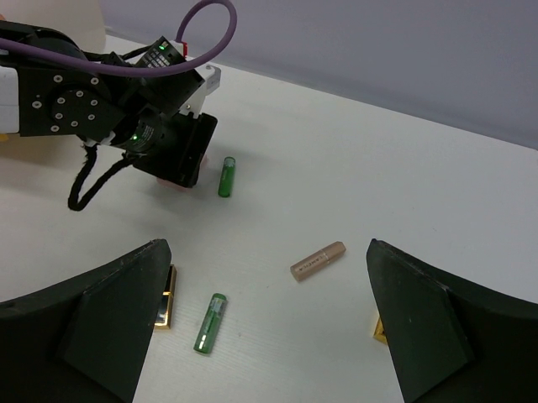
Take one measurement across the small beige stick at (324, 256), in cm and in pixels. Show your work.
Real span: about 8.3 cm
Opposite edges: (292, 276), (344, 245)
Span in pixels = sqrt((344 - 292)^2 + (276 - 245)^2) = 61 px
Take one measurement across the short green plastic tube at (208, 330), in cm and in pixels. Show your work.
Real span: about 6.8 cm
Opposite edges: (201, 353), (221, 294)
Span in pixels = sqrt((221 - 201)^2 + (353 - 294)^2) = 62 px
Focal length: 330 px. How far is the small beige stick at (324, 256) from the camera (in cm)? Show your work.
Depth = focal length * real span / span in pixels = 330 * 8.3 / 61 = 44.9 cm
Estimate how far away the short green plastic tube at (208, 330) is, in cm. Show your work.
Depth = focal length * real span / span in pixels = 330 * 6.8 / 62 = 36.2 cm
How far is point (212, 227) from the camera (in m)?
0.468
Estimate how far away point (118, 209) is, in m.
0.475
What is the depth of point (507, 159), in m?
0.576
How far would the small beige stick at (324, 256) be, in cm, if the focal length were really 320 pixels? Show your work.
Depth = focal length * real span / span in pixels = 320 * 8.3 / 61 = 43.5 cm
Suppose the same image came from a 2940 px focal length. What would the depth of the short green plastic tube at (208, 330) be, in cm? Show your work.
Depth = focal length * real span / span in pixels = 2940 * 6.8 / 62 = 322.5 cm
